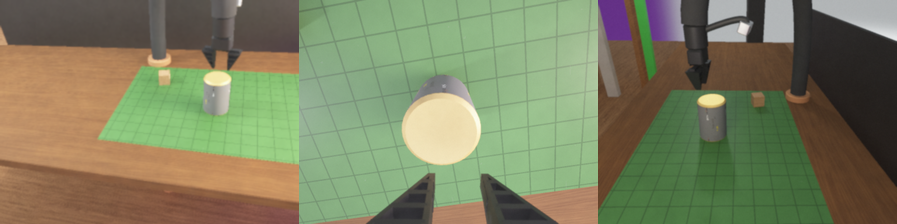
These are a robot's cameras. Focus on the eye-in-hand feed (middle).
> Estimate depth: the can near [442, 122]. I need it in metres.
0.183
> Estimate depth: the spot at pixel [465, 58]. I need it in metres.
0.271
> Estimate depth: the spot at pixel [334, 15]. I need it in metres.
0.253
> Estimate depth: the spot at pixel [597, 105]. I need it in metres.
0.294
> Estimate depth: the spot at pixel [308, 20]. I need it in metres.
0.254
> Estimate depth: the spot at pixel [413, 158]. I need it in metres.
0.322
